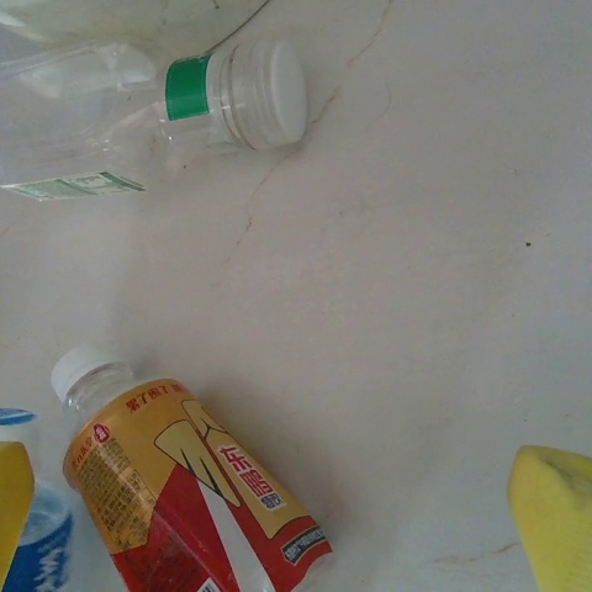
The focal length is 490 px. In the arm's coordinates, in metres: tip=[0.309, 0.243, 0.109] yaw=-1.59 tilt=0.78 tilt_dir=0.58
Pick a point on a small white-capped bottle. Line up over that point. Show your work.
Small white-capped bottle: pixel (98, 117)
Spot straight below the gripper: (396, 424)
Gap right in the picture ≈ -0.106 m
Gap up in the picture ≈ 0.123 m
Picture right, in the arm's axes = (cos(yaw), sin(yaw)) = (cos(-1.59), sin(-1.59)) = (-0.019, -1.000)
Picture up, in the arm's axes = (-sin(yaw), cos(yaw)) = (1.000, -0.019)
Move = gap right * picture right + gap up * picture up = -0.106 * (-0.019, -1.000) + 0.123 * (1.000, -0.019) = (0.125, 0.104) m
Goal = tip + move = (0.309, 0.243) + (0.125, 0.104) = (0.434, 0.347) m
Distance to move = sqrt(0.125^2 + 0.104^2) = 0.163 m
Lined up to begin with (within 0.02 m)? 0.163 >= 0.02, so no
